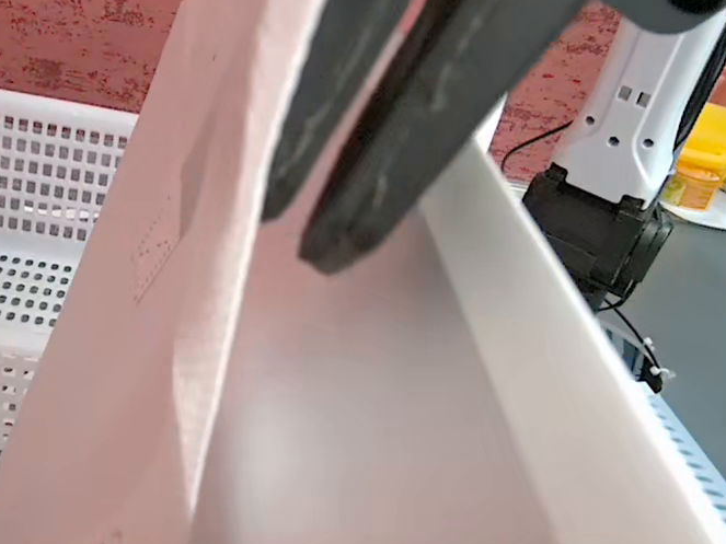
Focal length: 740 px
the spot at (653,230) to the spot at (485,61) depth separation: 436 mm
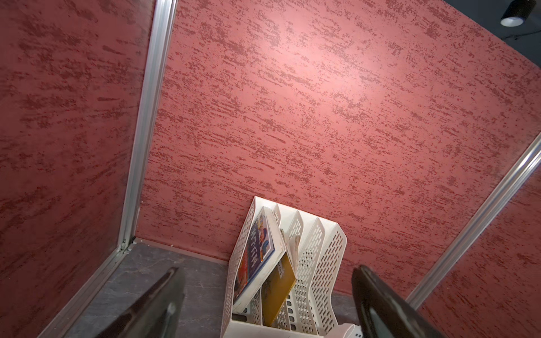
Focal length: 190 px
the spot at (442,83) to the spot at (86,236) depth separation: 97 mm
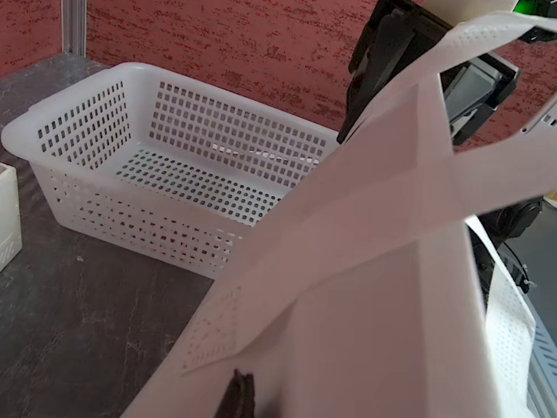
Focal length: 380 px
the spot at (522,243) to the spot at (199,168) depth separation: 119 mm
